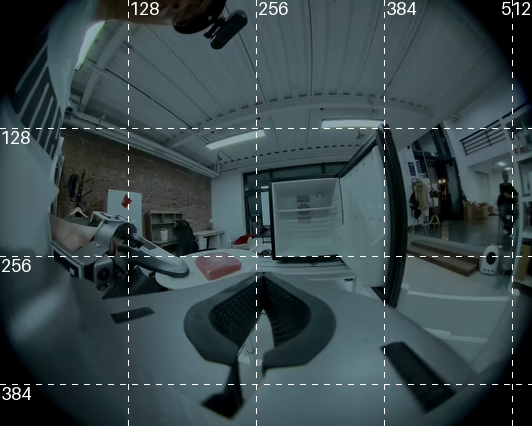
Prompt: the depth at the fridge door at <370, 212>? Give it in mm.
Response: 334 millimeters

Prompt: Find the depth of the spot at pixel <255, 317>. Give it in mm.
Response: 89 millimeters

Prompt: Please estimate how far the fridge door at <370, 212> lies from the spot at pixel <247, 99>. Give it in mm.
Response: 2283 millimeters

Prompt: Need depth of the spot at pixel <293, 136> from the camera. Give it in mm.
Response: 2710 millimeters

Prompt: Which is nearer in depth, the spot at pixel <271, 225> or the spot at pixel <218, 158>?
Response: the spot at pixel <271, 225>

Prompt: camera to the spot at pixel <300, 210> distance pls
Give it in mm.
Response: 814 millimeters

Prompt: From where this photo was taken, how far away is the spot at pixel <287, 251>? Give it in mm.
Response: 723 millimeters

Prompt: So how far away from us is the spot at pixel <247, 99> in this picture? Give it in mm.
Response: 1607 millimeters

